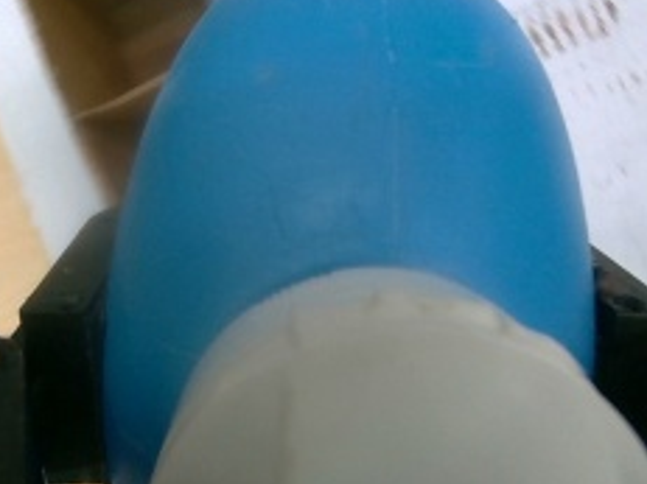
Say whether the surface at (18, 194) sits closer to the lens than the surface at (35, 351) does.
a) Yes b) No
b
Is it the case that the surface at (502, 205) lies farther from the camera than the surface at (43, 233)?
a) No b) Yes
a
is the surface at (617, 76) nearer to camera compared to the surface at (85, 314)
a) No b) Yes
a
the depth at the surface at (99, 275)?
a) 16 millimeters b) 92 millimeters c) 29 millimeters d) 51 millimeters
b
